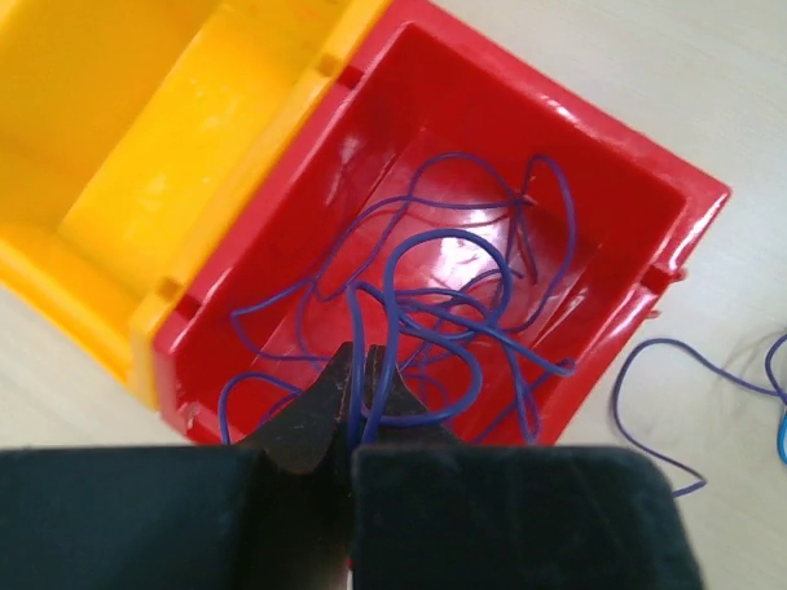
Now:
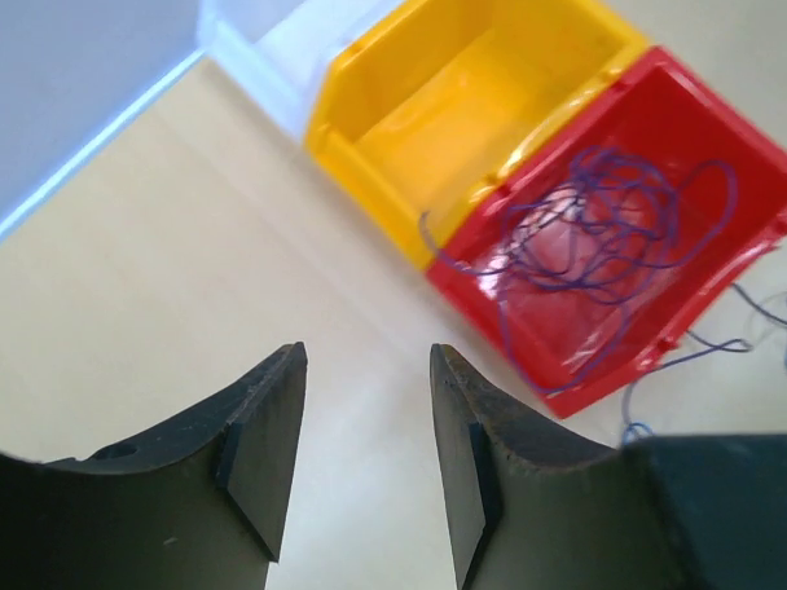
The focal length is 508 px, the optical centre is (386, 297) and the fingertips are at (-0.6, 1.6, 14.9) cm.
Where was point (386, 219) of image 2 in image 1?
[101, 355]
